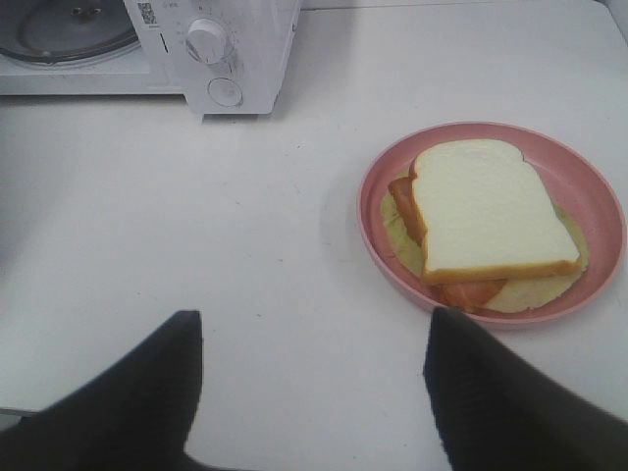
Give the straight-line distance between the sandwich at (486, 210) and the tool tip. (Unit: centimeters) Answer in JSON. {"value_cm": 29.1}
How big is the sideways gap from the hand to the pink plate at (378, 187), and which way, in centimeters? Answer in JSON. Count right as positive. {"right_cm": 6.4}
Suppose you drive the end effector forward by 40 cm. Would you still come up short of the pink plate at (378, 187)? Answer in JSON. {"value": false}
